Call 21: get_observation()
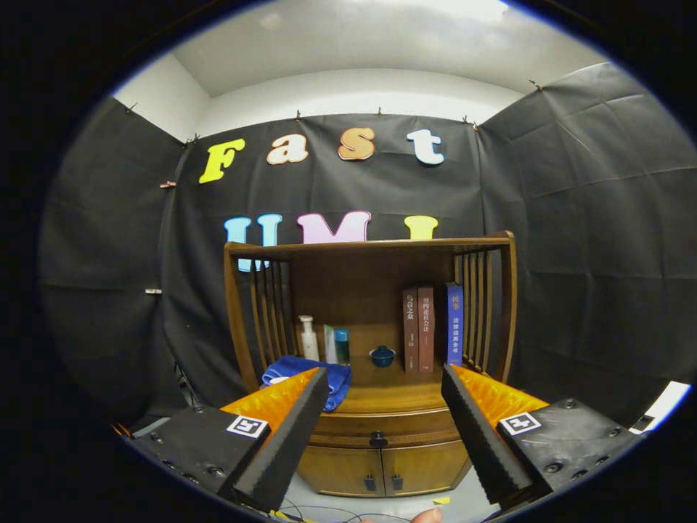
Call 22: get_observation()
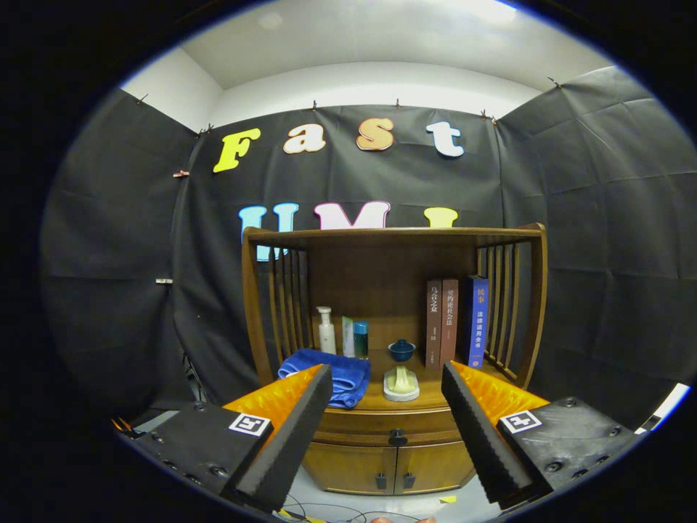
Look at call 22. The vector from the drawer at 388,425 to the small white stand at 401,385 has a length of 10.3 cm.
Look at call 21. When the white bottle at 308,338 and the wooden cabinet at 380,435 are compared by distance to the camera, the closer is the wooden cabinet.
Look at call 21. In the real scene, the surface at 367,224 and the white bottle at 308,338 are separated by 72.5 cm, point to point.
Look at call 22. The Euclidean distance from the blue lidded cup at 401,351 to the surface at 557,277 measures 76.1 cm.
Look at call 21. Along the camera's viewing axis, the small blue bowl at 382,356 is 60.9 cm out.
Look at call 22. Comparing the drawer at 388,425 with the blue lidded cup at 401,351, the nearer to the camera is the drawer.
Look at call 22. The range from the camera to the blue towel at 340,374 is 43.9 cm.
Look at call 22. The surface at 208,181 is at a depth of 114.6 cm.
